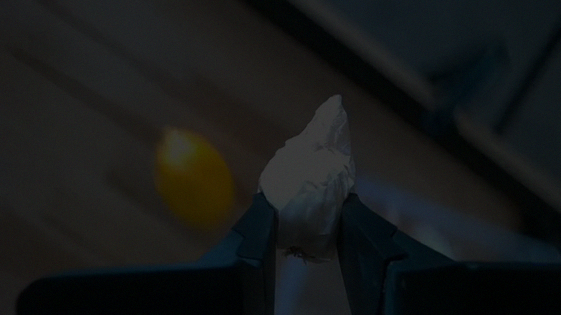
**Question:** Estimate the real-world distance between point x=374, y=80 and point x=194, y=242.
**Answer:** 19.9 centimeters

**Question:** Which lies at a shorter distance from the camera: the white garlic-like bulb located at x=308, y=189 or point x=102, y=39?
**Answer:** the white garlic-like bulb located at x=308, y=189

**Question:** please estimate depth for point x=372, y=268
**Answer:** 6.8 centimeters

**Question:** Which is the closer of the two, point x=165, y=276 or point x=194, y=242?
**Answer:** point x=165, y=276

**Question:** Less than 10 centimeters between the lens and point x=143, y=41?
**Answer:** no

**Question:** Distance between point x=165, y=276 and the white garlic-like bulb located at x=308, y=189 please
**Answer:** 6.1 centimeters

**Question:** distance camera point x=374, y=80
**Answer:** 23.8 centimeters

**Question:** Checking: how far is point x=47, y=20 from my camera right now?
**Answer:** 21.7 centimeters

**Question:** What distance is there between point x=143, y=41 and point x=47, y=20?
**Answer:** 7.1 centimeters

